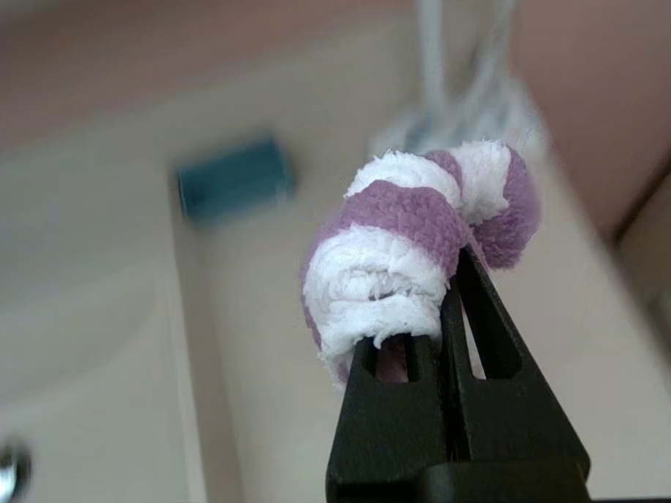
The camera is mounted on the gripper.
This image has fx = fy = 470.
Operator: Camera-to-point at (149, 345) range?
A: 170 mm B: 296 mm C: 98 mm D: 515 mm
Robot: D
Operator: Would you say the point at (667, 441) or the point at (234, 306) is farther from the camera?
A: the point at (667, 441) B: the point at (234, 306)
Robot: B
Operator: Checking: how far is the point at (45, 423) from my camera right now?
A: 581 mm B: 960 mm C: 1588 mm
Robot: A
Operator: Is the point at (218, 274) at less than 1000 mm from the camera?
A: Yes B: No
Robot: A
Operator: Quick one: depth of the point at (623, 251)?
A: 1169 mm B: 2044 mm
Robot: A
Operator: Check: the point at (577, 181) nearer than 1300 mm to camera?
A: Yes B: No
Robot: A
